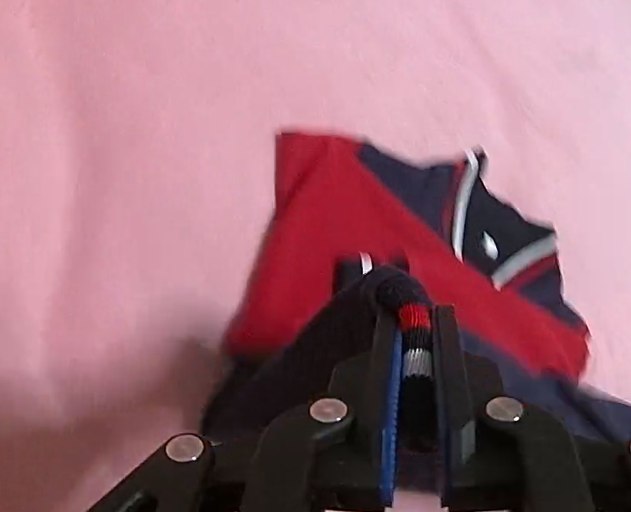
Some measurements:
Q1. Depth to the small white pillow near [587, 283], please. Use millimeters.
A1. small white pillow not found

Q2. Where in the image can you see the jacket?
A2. [354, 235]

